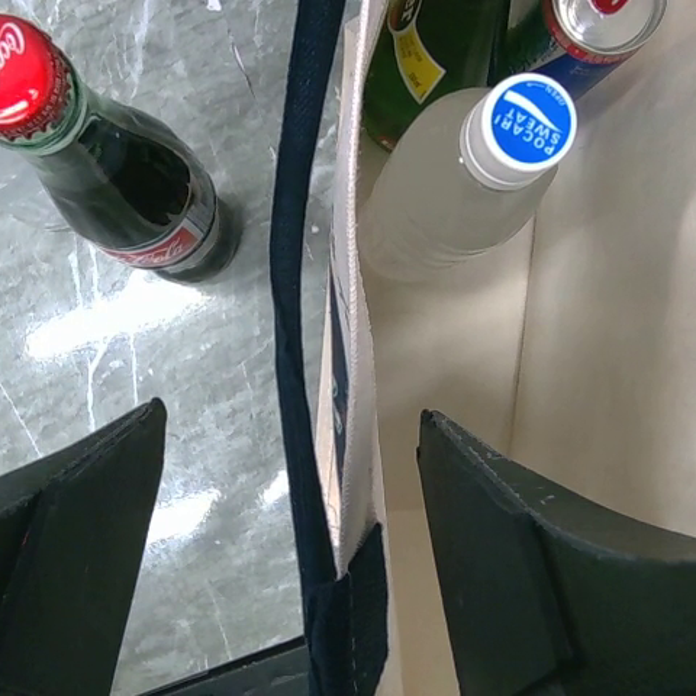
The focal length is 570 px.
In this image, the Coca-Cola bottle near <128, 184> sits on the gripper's left.
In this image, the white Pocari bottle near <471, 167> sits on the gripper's right.
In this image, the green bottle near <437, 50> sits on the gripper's right.
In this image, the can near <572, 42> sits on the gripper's right.
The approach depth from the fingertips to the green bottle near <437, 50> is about 18 centimetres.
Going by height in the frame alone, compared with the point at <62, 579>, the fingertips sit higher.
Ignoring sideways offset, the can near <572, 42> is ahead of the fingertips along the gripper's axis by 18 centimetres.
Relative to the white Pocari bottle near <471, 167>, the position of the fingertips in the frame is lower.
